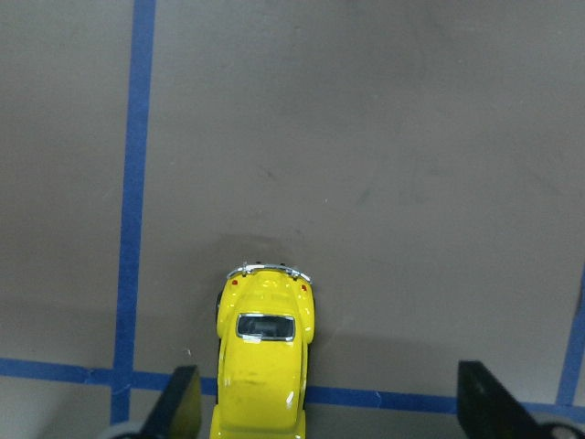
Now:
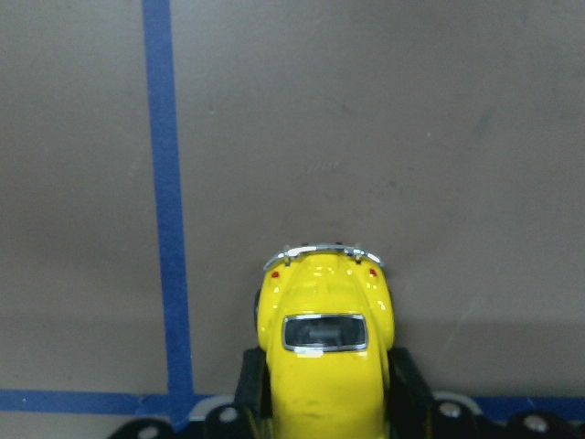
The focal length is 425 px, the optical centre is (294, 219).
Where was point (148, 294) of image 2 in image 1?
[106, 292]
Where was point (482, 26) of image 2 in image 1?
[369, 131]
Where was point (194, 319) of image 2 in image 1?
[140, 314]
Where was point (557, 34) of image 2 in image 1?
[418, 144]
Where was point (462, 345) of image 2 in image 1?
[335, 349]
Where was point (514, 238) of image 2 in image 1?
[376, 278]
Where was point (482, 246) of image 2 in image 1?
[354, 281]
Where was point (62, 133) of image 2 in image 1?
[53, 162]
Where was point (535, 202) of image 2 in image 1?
[393, 255]
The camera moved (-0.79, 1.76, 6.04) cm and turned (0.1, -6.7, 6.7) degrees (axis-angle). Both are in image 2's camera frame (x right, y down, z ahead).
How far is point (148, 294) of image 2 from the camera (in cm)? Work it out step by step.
Same point in image 1: (106, 292)
Lens distortion: small
With the camera's turn undone = (106, 292) rotated by (-0.1, 6.7, -6.7) degrees = (172, 307)
Shift in x = 172 − 148 = 24 px
Pixels from centre = 172 − 294 = -122 px
Depth = (focal length × move right − pixels from centre × move ahead) ÷ shift = (425 × (-0.79) − (-122) × 6.04) ÷ 24 = (-335.75 − (-736.88)) ÷ 24 = 401.13 ÷ 24 = 16.7 cm
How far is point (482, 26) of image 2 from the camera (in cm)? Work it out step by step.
Same point in image 1: (369, 131)
Lens distortion: small
With the camera's turn undone = (369, 131) rotated by (-0.1, 6.7, -6.7) degrees = (410, 118)
Shift in y = 118 − 26 = 92 px
Pixels from centre = 118 − 219 = -101 px
Depth = (focal length × move down − pixels from centre × move ahead) ÷ shift = (425 × 1.76 − (-101) × 6.04) ÷ 92 = (748 − (-610.04)) ÷ 92 = 1358.04 ÷ 92 = 14.8 cm
